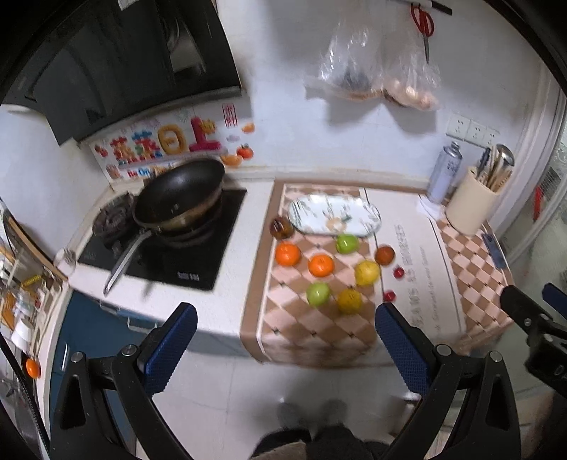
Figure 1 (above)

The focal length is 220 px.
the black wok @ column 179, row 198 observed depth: 668 mm
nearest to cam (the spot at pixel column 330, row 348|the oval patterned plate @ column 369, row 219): the spot at pixel column 330, row 348
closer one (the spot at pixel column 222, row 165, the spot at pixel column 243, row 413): the spot at pixel column 222, row 165
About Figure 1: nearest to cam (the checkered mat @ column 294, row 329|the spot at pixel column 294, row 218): the checkered mat @ column 294, row 329
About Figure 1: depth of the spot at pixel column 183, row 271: 557 mm
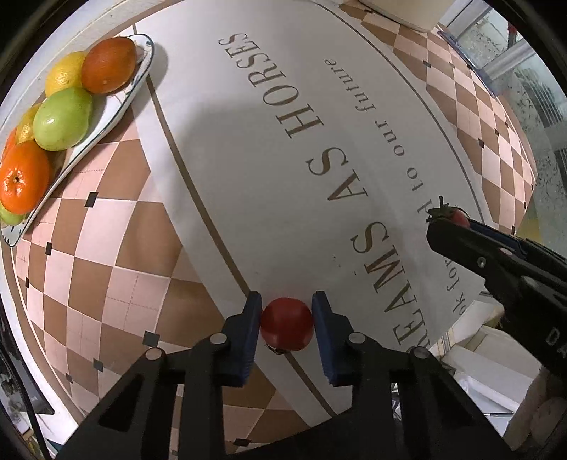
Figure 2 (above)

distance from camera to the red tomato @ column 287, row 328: 108 mm
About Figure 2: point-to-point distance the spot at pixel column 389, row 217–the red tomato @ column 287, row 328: 103 mm
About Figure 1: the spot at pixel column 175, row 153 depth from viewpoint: 737 mm
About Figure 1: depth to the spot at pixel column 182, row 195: 673 mm
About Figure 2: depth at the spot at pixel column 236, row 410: 127 mm
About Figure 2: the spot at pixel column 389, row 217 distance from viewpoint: 143 mm
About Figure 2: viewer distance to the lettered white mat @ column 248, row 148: 134 mm
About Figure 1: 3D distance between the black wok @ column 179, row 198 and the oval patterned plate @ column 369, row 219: 622 mm
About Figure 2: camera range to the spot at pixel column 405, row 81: 152 mm
